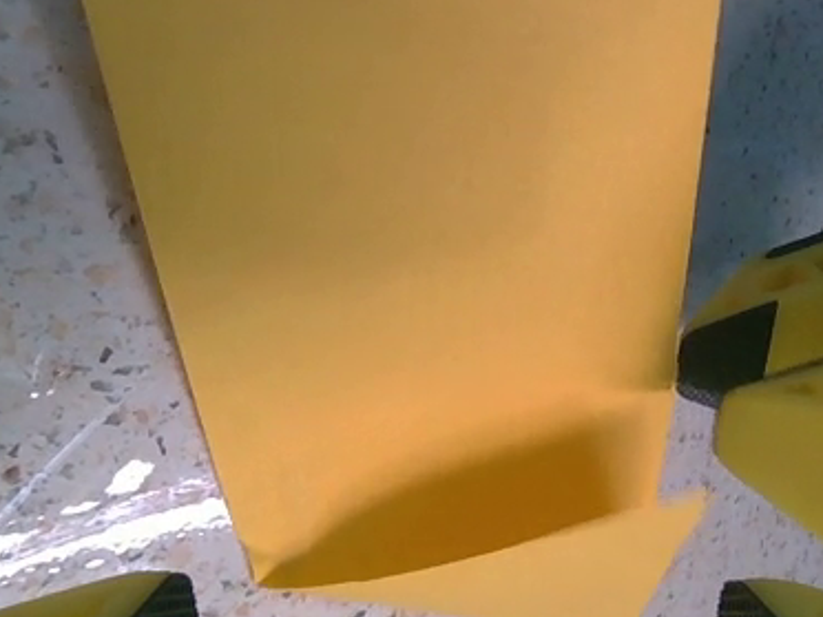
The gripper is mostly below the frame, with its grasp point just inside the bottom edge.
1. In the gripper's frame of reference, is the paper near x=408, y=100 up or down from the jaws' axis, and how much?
4.2 cm up
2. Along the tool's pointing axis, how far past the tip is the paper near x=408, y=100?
5.8 cm
